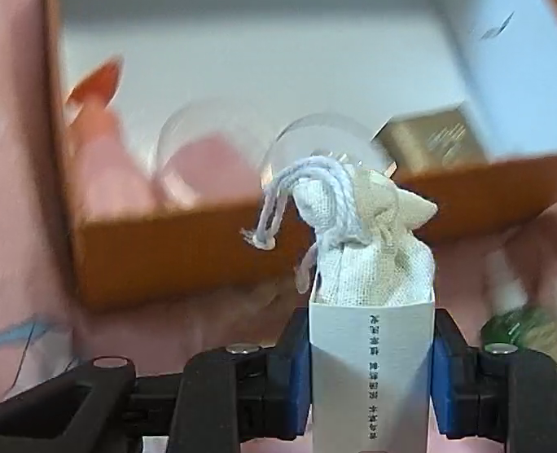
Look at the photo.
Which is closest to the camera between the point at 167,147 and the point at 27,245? the point at 27,245
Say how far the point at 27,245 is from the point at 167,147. 91 mm
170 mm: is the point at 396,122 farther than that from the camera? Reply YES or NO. YES
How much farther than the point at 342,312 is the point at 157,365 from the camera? 155 mm
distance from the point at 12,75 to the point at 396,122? 214 mm
